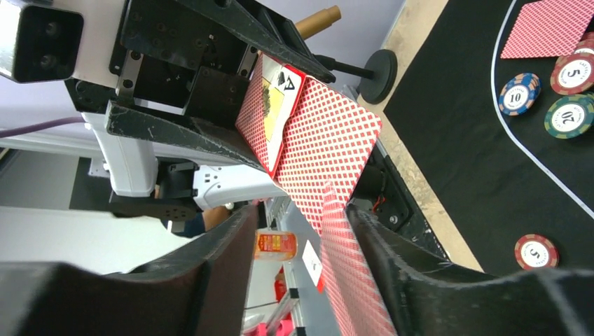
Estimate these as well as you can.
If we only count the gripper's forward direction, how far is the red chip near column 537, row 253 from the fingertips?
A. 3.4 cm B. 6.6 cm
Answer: B.
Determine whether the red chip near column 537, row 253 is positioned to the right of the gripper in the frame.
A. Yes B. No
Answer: A.
